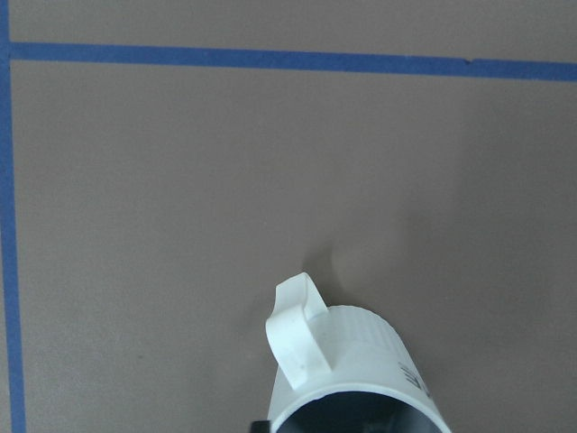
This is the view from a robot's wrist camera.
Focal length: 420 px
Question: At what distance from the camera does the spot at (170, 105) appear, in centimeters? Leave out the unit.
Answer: 24.4

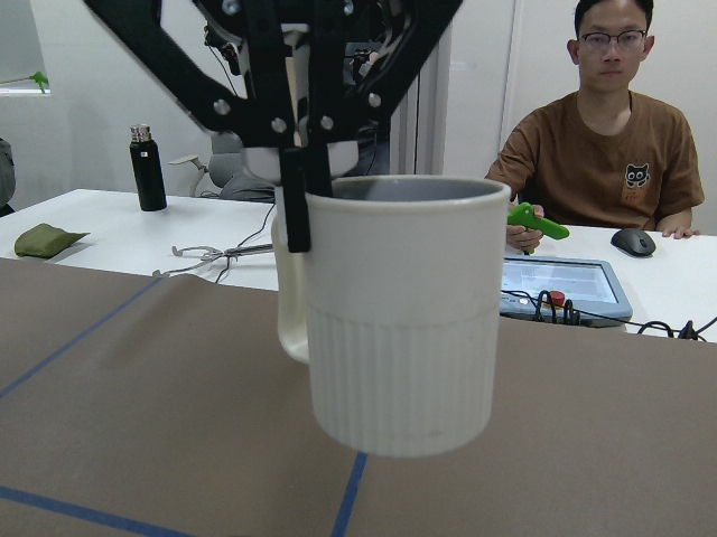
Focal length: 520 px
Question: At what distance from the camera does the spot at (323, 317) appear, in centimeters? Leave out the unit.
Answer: 21.3

